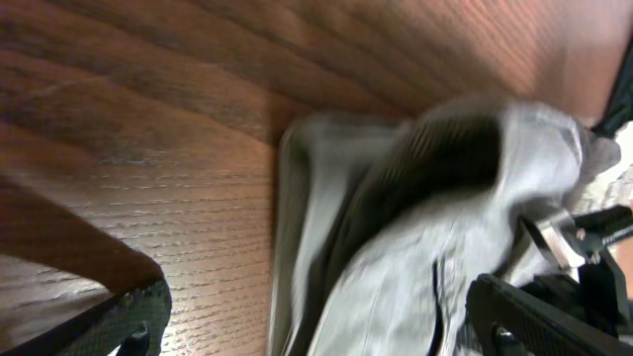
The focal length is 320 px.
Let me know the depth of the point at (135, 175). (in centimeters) about 8.4 cm
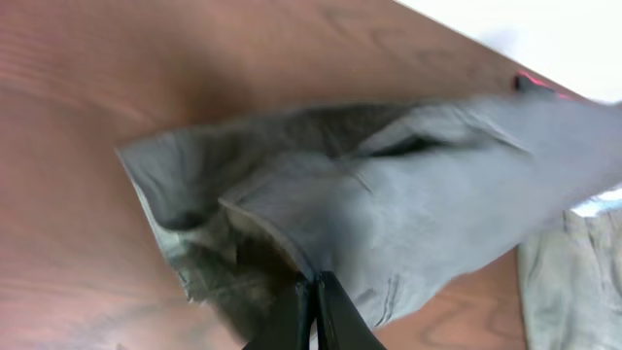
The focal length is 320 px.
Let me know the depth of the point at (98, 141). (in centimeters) about 32.0 cm
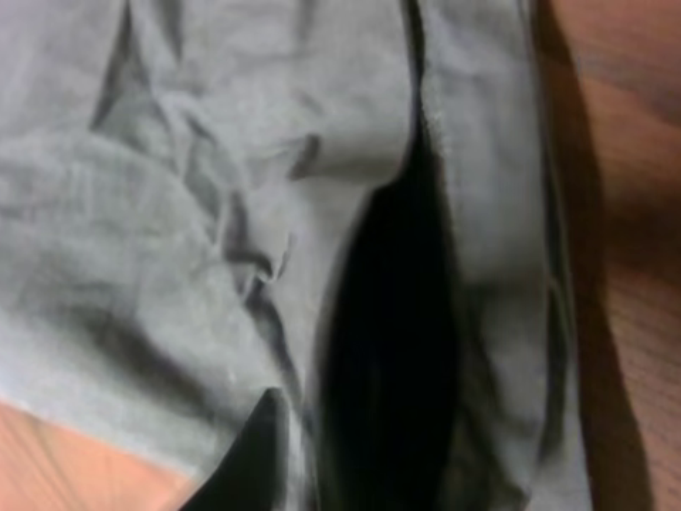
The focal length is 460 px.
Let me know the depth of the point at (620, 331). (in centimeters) about 10.7 cm
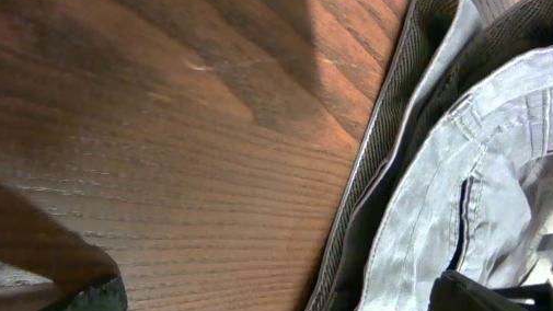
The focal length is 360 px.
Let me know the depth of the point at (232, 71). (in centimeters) about 10.4 cm
